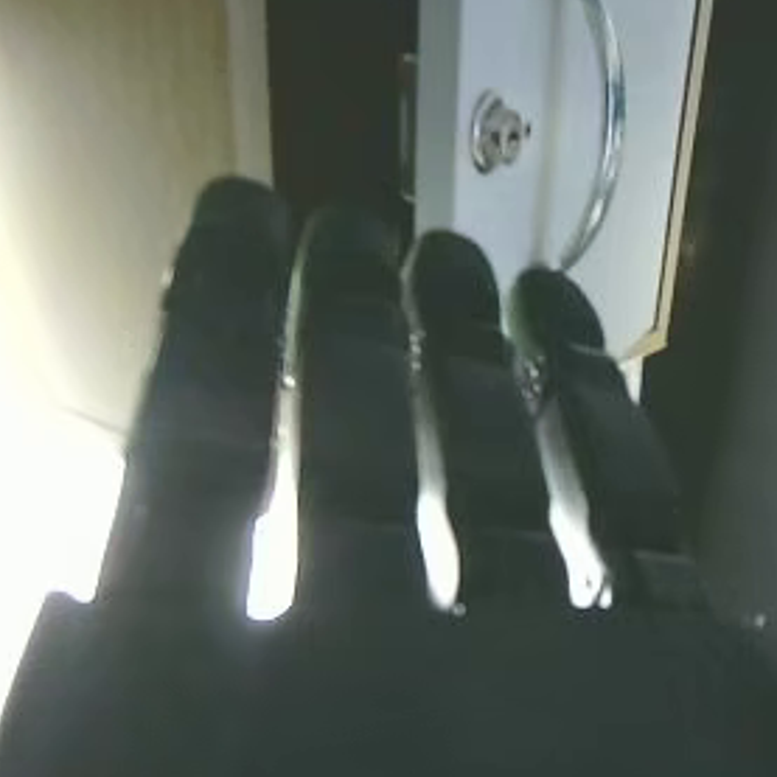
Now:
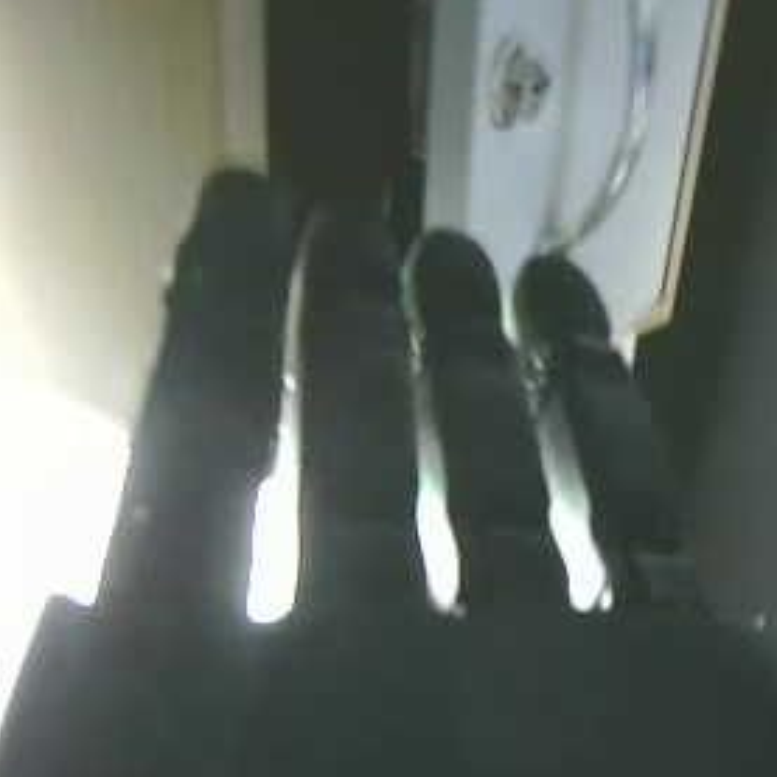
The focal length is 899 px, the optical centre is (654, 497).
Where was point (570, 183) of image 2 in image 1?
[553, 218]
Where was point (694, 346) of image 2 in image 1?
[699, 372]
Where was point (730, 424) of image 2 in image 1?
[737, 448]
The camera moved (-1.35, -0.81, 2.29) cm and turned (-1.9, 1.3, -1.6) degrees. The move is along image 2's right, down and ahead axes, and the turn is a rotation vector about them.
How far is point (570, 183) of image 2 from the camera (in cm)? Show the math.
In image 1: (553, 218)
Lens distortion: small
Without the rotation = (553, 218) rotated by (1.9, -1.3, 1.6) degrees = (539, 181)
Shift in x = 539 - 570 = -31 px
Pixels from centre = 539 - 654 = -115 px
Depth = (focal length * move right - pixels from centre * move ahead) / shift = (899 * (-1.35) - (-115) * 2.29) / (-31) = (-1213.65 - (-263.35)) / (-31) = -950.3 / (-31) = 30.7 cm
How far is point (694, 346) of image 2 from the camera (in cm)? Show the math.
In image 1: (699, 372)
Lens distortion: small
Without the rotation = (699, 372) rotated by (1.9, -1.3, 1.6) degrees = (683, 343)
Shift in x = 683 - 694 = -11 px
Pixels from centre = 683 - 654 = 29 px
Depth = (focal length * move right - pixels from centre * move ahead) / shift = (899 * (-1.35) - 29 * 2.29) / (-11) = (-1213.65 - 66.41) / (-11) = -1280.06 / (-11) = 116.4 cm
